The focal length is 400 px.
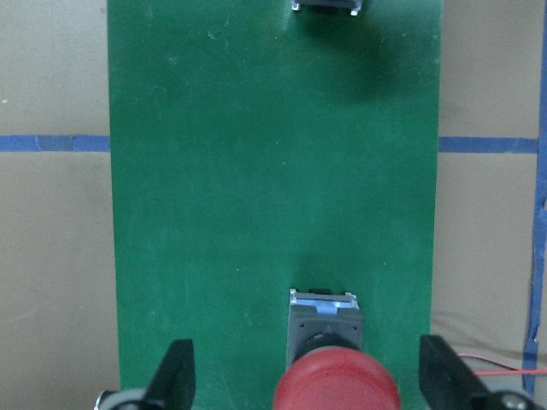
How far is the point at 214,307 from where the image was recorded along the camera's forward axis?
0.18 metres

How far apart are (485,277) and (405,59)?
0.528 ft

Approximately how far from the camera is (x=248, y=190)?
0.590 ft

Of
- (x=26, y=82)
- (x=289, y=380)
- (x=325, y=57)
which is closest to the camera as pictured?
(x=289, y=380)

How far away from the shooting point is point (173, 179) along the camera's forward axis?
17.8 centimetres

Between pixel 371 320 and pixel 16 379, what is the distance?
24.0 centimetres

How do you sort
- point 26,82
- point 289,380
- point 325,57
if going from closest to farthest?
point 289,380 < point 325,57 < point 26,82

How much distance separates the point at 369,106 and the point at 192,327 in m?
0.13

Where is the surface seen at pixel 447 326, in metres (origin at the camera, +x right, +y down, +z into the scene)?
(0.112, 0.082, 0.262)

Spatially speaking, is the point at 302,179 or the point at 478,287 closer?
the point at 302,179

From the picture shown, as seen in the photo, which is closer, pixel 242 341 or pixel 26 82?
pixel 242 341

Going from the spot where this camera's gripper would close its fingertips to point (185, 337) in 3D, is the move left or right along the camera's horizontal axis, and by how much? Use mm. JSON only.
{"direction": "left", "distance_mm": 54}

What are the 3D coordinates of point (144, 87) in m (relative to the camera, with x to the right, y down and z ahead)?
(-0.059, -0.051, 0.174)

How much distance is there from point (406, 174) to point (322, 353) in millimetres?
86

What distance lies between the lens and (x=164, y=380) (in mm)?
117

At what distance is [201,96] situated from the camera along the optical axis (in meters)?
0.18

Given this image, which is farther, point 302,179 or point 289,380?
point 302,179

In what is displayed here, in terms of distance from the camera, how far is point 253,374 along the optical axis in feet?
0.62

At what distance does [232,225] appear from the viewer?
0.18 meters

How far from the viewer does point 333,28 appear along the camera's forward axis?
174mm

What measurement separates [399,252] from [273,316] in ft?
0.22

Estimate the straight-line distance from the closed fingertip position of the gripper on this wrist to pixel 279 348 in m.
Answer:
0.03

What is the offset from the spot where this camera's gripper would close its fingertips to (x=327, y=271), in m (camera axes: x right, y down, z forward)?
(0.012, -0.028, 0.024)

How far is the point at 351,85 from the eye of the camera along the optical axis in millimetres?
176

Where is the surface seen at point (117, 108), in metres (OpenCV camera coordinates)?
(-0.071, -0.041, 0.175)

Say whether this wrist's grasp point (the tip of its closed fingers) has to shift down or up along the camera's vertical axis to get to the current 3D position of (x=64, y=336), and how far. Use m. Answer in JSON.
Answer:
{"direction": "down", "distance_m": 0.028}

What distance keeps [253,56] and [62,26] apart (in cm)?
14.5
